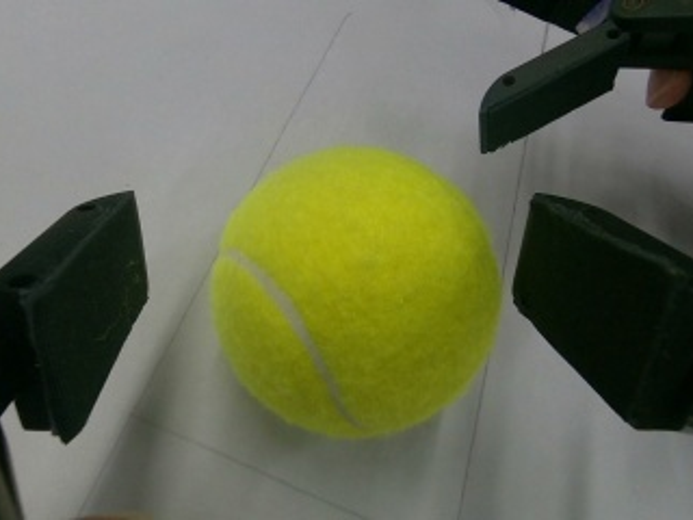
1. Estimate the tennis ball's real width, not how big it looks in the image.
I'd say 0.059 meters.
